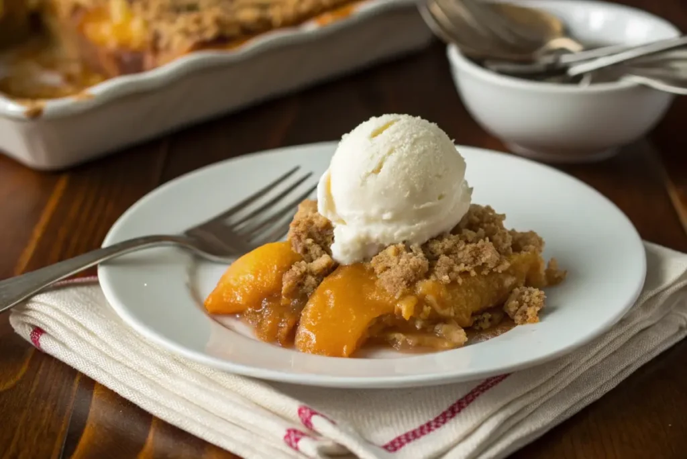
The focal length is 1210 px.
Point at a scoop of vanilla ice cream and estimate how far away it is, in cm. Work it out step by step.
Location: (392, 186)
Edges: (334, 225), (453, 145)
Span in the image = sqrt((453 - 334)^2 + (225 - 145)^2) = 143 px
Actual span: about 5.7 cm
Distance = focal length * actual span / span in the image = 1210 * 5.7 / 143 = 48.2 cm
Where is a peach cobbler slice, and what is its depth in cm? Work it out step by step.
Location: (386, 286)
Edges: (204, 302), (562, 275)
Span in the image = sqrt((562 - 204)^2 + (302 - 275)^2) = 359 px
Actual span: about 13.9 cm
Distance = focal length * actual span / span in the image = 1210 * 13.9 / 359 = 46.8 cm
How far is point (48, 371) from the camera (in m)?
0.47
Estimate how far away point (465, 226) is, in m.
0.50
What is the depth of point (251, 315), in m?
0.48
